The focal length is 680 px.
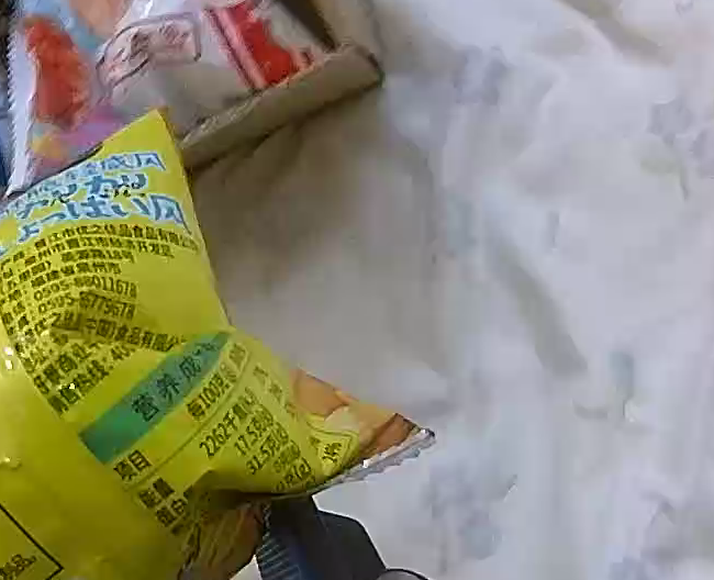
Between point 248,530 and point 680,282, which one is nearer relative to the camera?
point 248,530

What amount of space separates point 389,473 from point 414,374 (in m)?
0.031

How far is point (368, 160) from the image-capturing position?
0.227 metres

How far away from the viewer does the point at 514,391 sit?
19.8 cm

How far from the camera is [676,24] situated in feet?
0.645

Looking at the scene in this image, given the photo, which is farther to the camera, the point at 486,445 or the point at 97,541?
the point at 486,445

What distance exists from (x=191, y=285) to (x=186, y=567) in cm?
4.0

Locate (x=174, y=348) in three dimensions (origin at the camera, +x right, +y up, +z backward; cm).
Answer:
(-2.4, -0.8, -8.8)

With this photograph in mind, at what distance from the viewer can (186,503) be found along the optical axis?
82mm

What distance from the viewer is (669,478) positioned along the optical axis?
177 mm

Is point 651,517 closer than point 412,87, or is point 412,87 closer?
point 651,517

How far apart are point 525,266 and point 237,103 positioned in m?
0.099

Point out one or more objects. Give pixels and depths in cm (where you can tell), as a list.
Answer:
- white bed sheet (698,109)
- yellow chip bag (70,394): 7.8 cm

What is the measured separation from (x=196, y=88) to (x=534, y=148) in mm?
107

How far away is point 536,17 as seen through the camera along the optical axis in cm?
21.8

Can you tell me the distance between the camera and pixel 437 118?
0.220 m

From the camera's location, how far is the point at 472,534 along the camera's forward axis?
0.631ft

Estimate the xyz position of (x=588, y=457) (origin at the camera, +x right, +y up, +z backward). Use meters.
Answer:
(0.070, -0.046, -0.186)
